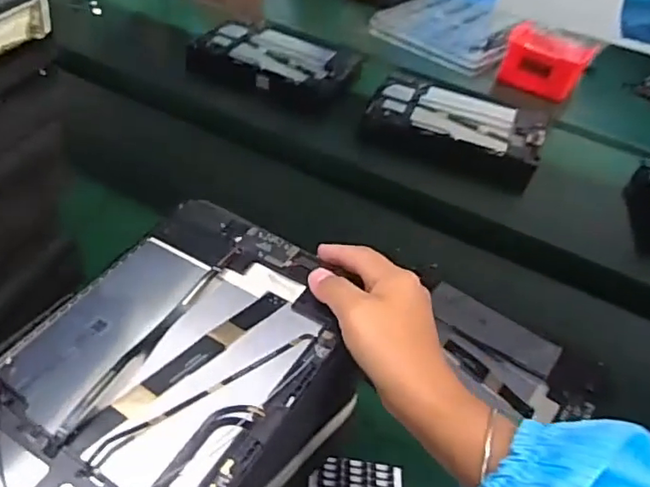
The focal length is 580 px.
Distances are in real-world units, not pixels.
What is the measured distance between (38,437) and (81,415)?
22 mm

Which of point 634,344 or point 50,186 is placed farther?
point 634,344

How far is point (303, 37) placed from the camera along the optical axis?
989mm

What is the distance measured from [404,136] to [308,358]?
60.6 cm

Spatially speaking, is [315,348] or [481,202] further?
[481,202]

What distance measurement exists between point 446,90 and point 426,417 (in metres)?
0.74

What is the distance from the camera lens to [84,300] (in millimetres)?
330

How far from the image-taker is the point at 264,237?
37.8 cm

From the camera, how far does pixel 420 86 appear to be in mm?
941

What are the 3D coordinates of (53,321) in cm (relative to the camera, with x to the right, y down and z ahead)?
(-15.9, 4.6, 31.7)

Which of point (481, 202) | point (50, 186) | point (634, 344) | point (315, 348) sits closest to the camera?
point (315, 348)

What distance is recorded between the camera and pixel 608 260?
2.721 feet

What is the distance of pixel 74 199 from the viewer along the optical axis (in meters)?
0.69

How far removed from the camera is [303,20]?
1.29 metres

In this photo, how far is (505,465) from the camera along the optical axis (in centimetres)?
25.7

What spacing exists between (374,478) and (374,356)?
21.3 cm

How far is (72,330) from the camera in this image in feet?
1.03

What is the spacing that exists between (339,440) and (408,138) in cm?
51.2

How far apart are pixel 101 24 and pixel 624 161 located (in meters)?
1.28

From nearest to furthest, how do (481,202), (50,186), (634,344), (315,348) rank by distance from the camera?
1. (315,348)
2. (50,186)
3. (634,344)
4. (481,202)

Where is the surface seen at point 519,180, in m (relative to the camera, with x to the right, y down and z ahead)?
(0.260, -0.081, 0.840)

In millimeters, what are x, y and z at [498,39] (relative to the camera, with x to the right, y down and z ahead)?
(308, -366, 1141)
